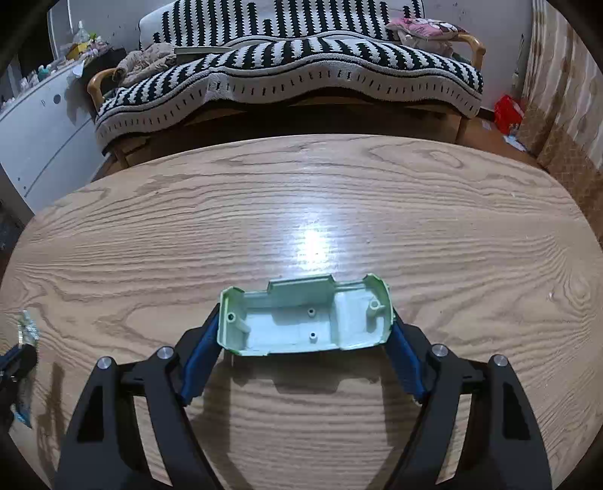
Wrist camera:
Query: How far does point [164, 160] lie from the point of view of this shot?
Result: 23.0 centimetres
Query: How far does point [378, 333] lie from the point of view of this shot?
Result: 9.8 centimetres
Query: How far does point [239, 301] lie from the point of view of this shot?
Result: 11.4 centimetres
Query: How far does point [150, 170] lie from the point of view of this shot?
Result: 22.3 centimetres
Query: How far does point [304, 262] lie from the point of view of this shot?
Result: 14.3 centimetres
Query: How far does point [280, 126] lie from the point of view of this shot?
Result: 96.0 centimetres
